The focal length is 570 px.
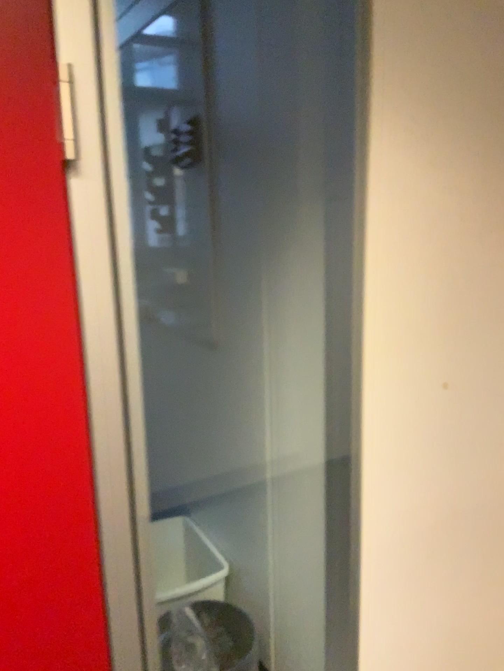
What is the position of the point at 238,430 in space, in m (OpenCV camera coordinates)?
(-0.04, 0.30, 1.69)

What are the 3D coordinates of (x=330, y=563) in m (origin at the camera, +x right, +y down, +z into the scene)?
(0.17, 0.51, 1.22)

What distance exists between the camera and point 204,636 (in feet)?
5.37

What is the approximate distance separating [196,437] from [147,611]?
103 centimetres

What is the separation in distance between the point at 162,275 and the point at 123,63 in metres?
0.77

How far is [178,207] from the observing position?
181 centimetres

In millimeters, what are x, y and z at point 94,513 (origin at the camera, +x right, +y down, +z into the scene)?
(-241, 286, 873)

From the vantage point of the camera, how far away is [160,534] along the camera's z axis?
2.19 metres

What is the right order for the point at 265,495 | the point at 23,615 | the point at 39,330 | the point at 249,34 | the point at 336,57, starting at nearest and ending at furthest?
the point at 39,330, the point at 23,615, the point at 336,57, the point at 249,34, the point at 265,495

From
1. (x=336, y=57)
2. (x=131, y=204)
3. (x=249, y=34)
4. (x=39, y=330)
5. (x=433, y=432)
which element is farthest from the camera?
(x=131, y=204)

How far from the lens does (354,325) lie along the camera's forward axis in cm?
108

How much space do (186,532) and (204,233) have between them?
45.0 inches

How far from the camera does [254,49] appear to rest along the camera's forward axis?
1361mm

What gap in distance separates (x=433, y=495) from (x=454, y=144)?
760 mm

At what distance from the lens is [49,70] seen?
73 centimetres

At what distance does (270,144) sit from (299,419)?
67 cm

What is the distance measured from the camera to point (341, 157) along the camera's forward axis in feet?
3.43

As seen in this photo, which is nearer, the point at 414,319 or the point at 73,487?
the point at 73,487

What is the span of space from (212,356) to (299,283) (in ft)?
1.77

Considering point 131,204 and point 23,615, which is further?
point 131,204

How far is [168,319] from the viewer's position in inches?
80.2

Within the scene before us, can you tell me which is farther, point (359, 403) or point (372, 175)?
point (359, 403)

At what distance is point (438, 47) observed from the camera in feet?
3.50
